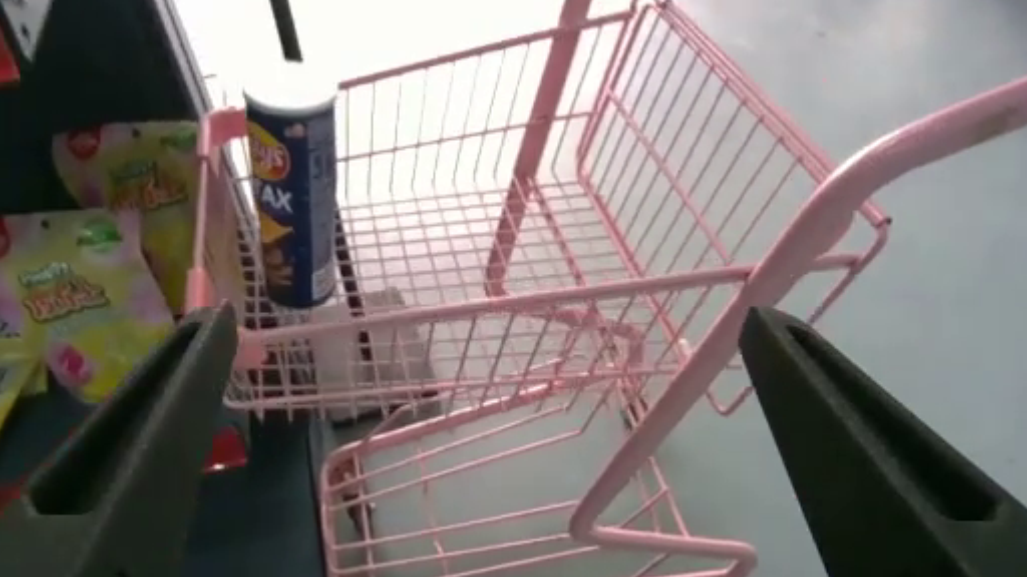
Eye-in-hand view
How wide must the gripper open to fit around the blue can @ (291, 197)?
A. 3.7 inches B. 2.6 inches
B. 2.6 inches
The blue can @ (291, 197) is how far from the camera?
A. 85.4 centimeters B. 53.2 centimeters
B. 53.2 centimeters
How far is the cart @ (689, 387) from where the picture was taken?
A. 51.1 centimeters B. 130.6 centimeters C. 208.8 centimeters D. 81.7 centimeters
A. 51.1 centimeters
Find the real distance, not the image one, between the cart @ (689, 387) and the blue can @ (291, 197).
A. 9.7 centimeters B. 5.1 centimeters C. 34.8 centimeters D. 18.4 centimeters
C. 34.8 centimeters
